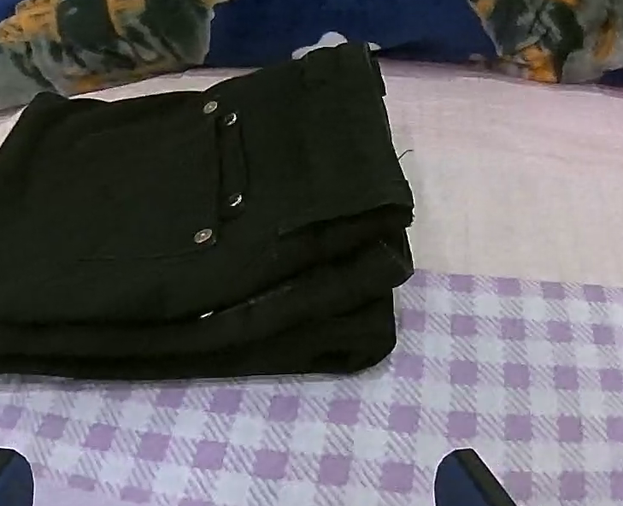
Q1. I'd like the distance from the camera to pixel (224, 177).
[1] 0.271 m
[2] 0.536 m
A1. 1

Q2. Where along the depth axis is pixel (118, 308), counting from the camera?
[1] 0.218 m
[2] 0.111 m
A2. 1

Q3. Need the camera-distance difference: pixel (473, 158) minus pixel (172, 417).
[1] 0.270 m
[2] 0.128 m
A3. 2

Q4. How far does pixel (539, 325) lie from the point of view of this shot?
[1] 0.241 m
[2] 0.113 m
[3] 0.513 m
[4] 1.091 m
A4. 1

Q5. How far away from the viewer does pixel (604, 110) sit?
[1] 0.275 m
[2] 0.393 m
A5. 2

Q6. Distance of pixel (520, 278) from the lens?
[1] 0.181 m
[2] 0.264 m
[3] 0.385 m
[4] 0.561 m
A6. 2

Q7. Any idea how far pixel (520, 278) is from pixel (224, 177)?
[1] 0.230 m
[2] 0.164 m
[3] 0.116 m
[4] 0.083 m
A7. 2

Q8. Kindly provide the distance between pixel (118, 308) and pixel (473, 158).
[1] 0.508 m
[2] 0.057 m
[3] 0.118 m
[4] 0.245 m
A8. 4

